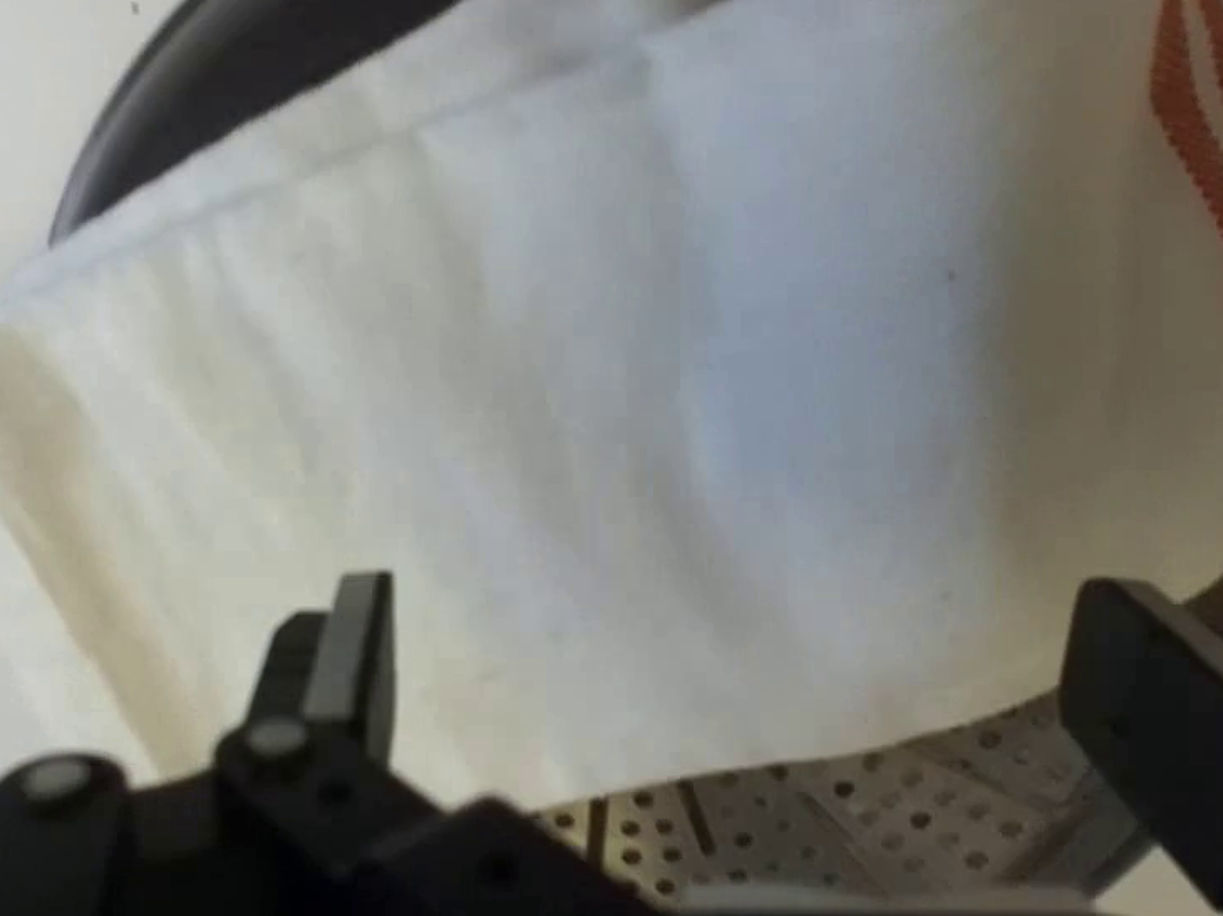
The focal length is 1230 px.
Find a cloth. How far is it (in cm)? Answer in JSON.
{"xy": [831, 327], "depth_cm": 20.5}
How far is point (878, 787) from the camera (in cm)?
27.9
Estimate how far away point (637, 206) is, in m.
0.210
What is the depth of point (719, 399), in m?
0.218
